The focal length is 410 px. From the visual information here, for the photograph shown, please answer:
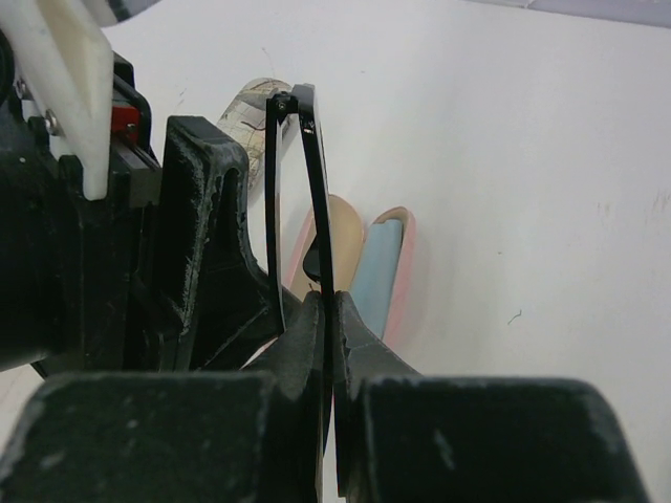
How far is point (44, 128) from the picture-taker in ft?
0.293

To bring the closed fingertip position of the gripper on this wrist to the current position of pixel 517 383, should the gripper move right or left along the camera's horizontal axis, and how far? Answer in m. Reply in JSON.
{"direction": "right", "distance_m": 0.017}

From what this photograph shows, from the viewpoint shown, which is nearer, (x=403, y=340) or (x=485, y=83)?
(x=403, y=340)

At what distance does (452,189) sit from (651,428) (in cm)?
24.0

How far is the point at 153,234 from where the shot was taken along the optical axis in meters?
0.107

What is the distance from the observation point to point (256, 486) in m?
0.030

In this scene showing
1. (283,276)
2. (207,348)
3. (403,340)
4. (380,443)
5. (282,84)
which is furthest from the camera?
(282,84)

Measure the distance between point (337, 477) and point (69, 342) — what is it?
0.241ft

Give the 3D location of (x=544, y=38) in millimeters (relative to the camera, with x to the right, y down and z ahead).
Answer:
(243, -249, 469)

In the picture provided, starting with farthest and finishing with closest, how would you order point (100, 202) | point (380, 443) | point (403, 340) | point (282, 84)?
1. point (282, 84)
2. point (403, 340)
3. point (100, 202)
4. point (380, 443)

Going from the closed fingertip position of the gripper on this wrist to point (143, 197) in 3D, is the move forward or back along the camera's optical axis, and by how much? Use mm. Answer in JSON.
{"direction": "back", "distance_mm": 61}

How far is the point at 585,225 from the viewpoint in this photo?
0.361 meters

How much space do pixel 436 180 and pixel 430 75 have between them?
0.473ft

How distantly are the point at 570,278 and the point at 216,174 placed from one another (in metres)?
0.340

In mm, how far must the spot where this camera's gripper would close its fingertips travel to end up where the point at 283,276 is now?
218

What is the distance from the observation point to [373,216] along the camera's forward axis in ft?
1.261

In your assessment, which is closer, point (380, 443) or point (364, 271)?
point (380, 443)

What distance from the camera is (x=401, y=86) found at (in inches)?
17.90

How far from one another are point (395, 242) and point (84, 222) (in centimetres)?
27.0

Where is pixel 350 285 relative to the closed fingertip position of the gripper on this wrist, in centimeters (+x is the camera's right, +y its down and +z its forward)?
(1.5, 1.1, 20.4)

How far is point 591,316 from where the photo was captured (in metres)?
0.326

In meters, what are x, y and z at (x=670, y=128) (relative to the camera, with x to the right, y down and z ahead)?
(0.330, -0.123, 0.399)

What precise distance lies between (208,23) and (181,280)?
54.6 cm

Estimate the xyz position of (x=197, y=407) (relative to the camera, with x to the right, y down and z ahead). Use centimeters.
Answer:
(-1.1, 1.2, 3.3)

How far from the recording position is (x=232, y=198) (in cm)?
9.8

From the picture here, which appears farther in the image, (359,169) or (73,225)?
(359,169)

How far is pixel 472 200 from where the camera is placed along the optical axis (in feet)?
1.254
